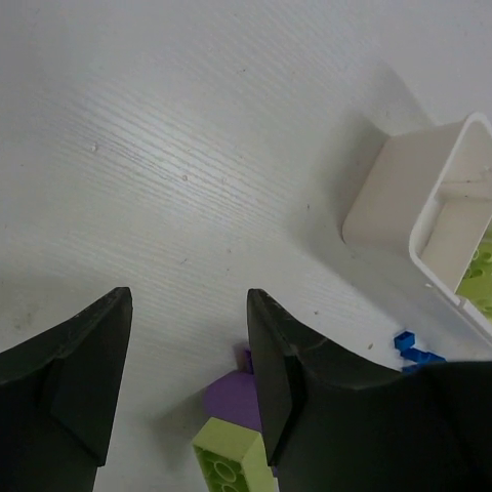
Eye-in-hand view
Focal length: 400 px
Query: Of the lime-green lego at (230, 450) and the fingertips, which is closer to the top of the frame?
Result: The fingertips are nearer the top of the frame than the lime-green lego at (230, 450).
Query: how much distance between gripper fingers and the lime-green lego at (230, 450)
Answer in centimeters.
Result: That's about 9.0 centimetres.
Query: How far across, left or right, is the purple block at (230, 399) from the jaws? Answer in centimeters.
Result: Maybe 1.7 centimetres to the right.
